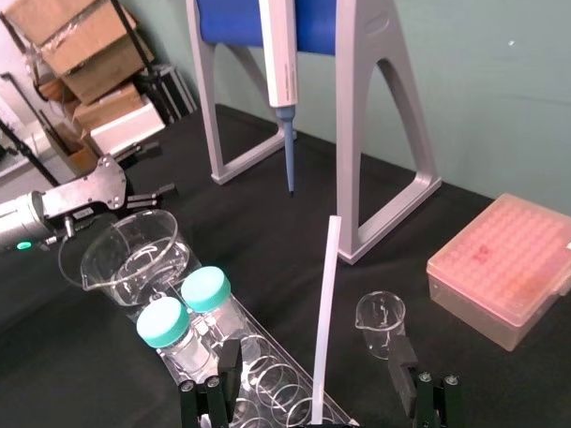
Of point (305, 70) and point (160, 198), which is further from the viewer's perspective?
point (305, 70)

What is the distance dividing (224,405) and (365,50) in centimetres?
27.1

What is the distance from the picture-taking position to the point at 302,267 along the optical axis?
1.366 ft

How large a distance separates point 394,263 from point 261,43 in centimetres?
27.2

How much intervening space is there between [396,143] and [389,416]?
687 millimetres

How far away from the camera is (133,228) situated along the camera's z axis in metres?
0.374

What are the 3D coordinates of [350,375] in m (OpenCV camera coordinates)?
(0.055, 0.137, 0.310)

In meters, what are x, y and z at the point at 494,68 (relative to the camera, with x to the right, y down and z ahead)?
(0.345, -0.240, 0.598)

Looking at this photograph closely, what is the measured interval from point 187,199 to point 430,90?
1.661ft

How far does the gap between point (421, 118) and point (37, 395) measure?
1.623 ft

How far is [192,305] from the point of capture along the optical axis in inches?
10.28

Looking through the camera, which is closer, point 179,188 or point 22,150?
point 179,188

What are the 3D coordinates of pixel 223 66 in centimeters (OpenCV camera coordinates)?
(-22.6, -54.0, 136.5)

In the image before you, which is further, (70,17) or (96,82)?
(96,82)

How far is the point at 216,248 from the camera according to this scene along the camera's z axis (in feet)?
1.580

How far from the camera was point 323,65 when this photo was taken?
0.906 meters

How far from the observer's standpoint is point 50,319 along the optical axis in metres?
0.471

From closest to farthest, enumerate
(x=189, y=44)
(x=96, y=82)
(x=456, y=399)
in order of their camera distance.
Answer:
(x=456, y=399) < (x=189, y=44) < (x=96, y=82)

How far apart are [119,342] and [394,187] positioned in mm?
377

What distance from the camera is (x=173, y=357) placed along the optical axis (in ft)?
0.858

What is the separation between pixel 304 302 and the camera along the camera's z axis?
1.243 ft

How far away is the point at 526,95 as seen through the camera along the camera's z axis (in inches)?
22.94

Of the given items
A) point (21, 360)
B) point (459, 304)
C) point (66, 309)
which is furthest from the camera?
point (66, 309)
